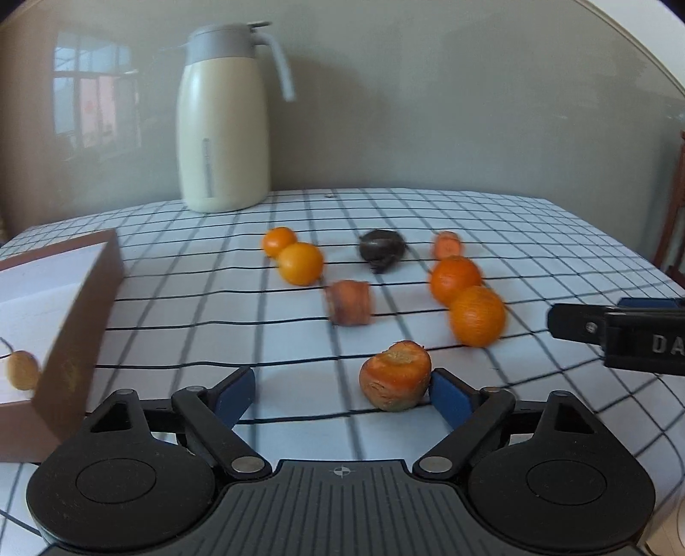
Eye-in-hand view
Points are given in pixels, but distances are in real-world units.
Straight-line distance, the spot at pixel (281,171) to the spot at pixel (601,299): 49.7 cm.
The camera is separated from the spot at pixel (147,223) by 38.1 cm.
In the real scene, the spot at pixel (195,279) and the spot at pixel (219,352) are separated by 10.2 cm, point to point.
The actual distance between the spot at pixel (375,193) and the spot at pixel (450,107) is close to 22.6 cm.
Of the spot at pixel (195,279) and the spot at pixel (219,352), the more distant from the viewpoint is the spot at pixel (195,279).
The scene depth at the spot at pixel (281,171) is 50.7 cm.
